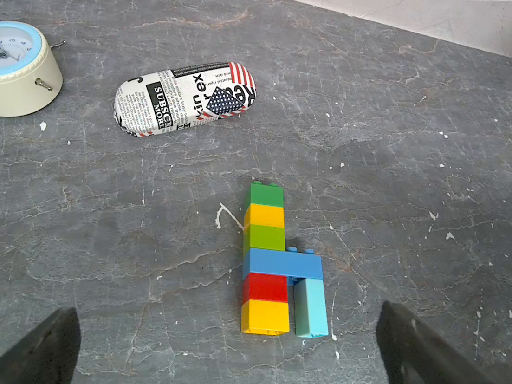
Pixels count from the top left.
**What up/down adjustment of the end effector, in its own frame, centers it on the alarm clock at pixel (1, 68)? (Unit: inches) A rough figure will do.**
1 inch up.

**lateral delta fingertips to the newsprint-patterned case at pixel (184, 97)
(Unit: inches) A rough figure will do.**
2 inches to the left.

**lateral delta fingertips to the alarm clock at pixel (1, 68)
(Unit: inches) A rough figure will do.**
8 inches to the left.

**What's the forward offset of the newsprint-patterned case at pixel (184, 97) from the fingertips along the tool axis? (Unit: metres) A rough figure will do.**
About 0.26 metres.

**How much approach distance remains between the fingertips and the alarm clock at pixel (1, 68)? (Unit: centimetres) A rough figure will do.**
About 23 centimetres.

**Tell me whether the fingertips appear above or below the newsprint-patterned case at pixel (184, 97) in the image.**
The fingertips appear below the newsprint-patterned case at pixel (184, 97) in the image.

